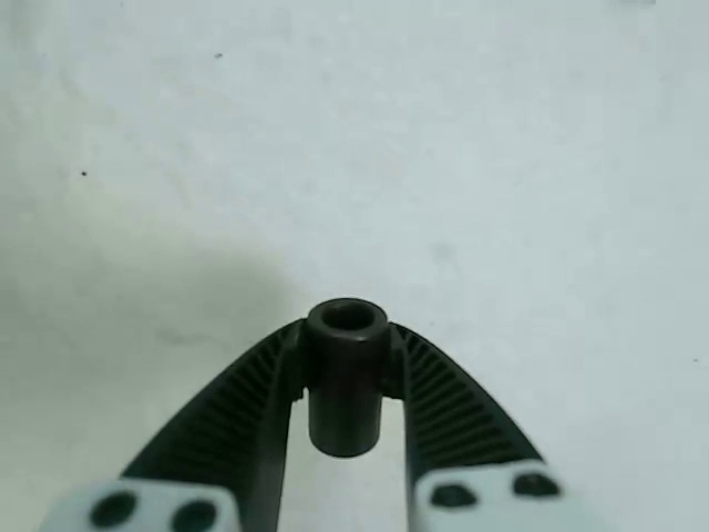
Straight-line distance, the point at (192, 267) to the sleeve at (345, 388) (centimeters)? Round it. 6 centimeters
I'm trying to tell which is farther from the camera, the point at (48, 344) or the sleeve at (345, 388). the point at (48, 344)
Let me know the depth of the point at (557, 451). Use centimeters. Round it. 18 centimeters
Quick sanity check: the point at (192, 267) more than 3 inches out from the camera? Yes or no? yes
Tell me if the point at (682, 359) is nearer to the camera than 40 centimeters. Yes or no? yes
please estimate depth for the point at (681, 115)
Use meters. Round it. 0.17 meters
